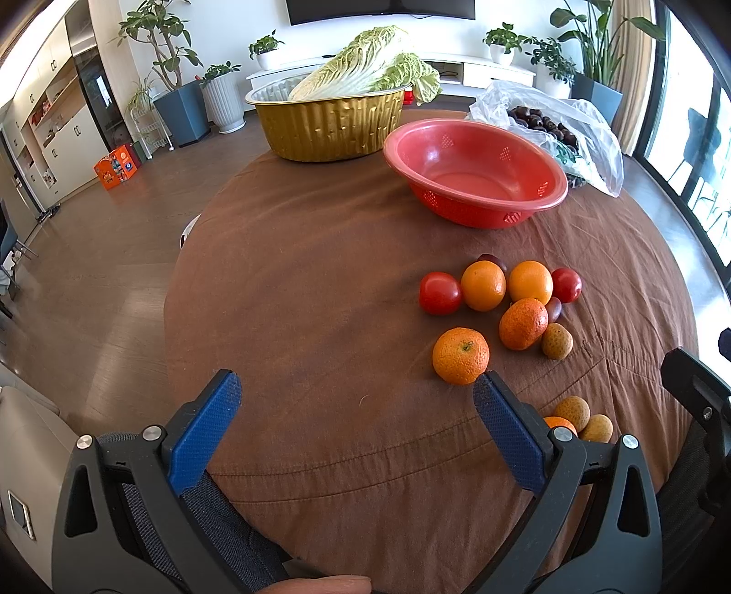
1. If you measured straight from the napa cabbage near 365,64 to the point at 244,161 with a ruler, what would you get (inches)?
Just about 57.5 in.
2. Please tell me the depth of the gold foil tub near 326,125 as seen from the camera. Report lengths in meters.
The camera is 0.300 m from the gold foil tub near 326,125.
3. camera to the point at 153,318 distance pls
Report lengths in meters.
Somewhere near 0.873 m.
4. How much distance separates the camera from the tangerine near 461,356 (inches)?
Somewhere near 6.2 in.
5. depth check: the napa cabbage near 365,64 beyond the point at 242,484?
Yep.
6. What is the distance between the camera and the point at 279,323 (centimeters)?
Roughly 21.1 cm from the viewpoint.
